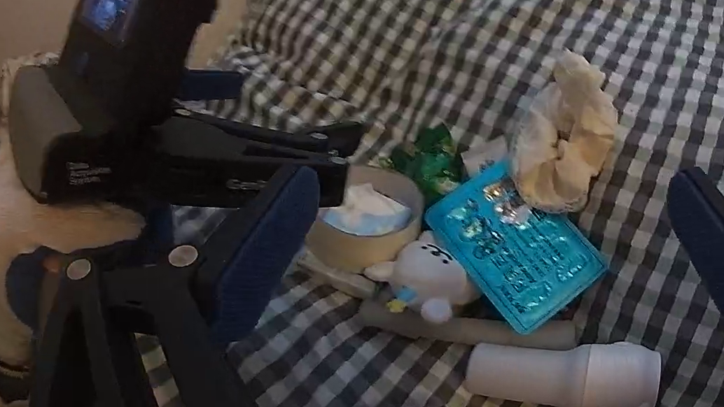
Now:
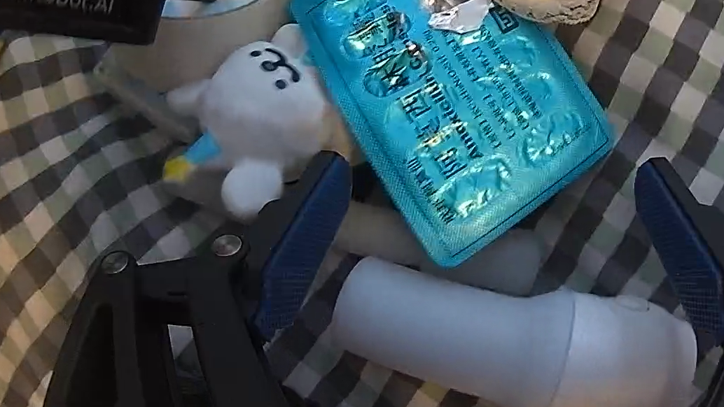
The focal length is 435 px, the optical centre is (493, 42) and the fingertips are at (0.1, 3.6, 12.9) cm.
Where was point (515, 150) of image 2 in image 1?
[552, 276]
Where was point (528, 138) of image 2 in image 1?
[558, 270]
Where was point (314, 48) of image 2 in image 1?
[443, 240]
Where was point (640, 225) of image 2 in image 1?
[626, 307]
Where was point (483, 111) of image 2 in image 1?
[534, 260]
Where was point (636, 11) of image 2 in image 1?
[607, 197]
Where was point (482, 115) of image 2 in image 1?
[534, 262]
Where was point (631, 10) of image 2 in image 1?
[605, 196]
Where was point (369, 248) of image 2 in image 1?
[479, 339]
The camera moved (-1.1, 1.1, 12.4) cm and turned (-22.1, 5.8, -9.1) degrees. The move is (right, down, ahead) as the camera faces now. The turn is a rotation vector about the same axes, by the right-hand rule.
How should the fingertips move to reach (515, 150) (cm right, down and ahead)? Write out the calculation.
Same point in image 1: (552, 276)
Lens distortion: too large to triangulate
Depth ≈ 11.3 cm
Right of the camera = (x − centre x) × depth ÷ focal length = (515 − 493) × 11.3 ÷ 435 = 0.6 cm
Down from the camera = (y − centre y) × depth ÷ focal length = (150 − 42) × 11.3 ÷ 435 = 2.8 cm
From the fingertips = (right, down, depth) − fingertips = (0.6, 2.8, 11.3) − (0.1, 3.6, 12.9) = (0.5, -0.8, -1.6) cm
Would the fingertips close on that exact spot? maybe
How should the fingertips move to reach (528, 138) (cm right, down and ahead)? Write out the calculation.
Same point in image 1: (558, 270)
Lens distortion: too large to triangulate
Depth ≈ 11.5 cm
Right of the camera = (x − centre x) × depth ÷ focal length = (528 − 493) × 11.5 ÷ 435 = 0.9 cm
Down from the camera = (y − centre y) × depth ÷ focal length = (138 − 42) × 11.5 ÷ 435 = 2.5 cm
From the fingertips = (right, down, depth) − fingertips = (0.9, 2.5, 11.5) − (0.1, 3.6, 12.9) = (0.8, -1.1, -1.4) cm
Would the fingertips close on that exact spot? maybe
